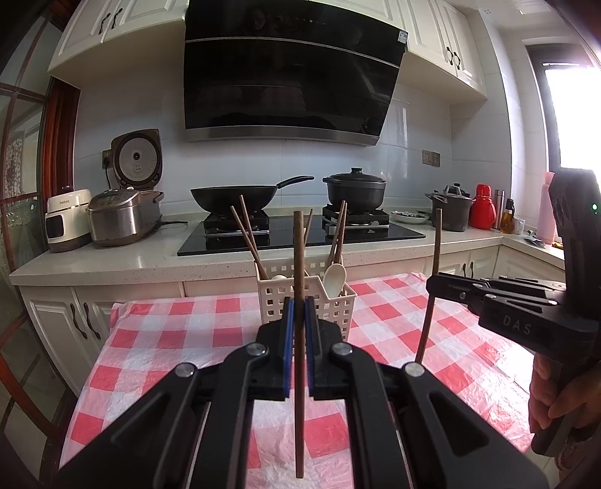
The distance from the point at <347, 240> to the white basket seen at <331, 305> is 38 cm.
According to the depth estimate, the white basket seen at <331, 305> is 34 cm from the camera.
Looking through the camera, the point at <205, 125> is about 81 cm away.
